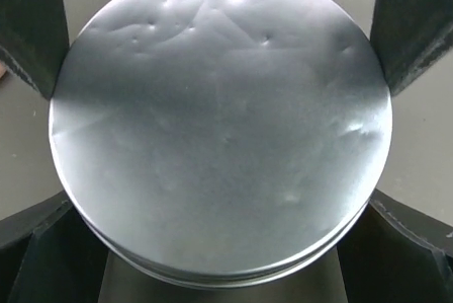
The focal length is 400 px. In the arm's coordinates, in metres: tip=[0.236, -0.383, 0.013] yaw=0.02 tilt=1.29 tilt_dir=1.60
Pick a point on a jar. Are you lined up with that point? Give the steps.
Jar: pixel (215, 271)
Going straight down, the gripper lands at: (223, 175)
Error right in the image ≈ 0.000 m
Error up in the image ≈ -0.038 m
Image right, in the arm's axes = (cos(yaw), sin(yaw)) = (cos(0.02), sin(0.02)) = (1.000, 0.020)
Image up, in the arm's axes = (-sin(yaw), cos(yaw)) = (-0.020, 1.000)
Move = error right × image right + error up × image up = 0.000 × (1.000, 0.020) + (-0.038) × (-0.020, 1.000) = (0.001, -0.038) m
Goal = tip + move = (0.236, -0.383) + (0.001, -0.038) = (0.237, -0.421) m
Distance to move = √(0.001² + (-0.038)²) = 0.038 m
Lined up (within 0.02 m)? 0.038 ≥ 0.02, so no
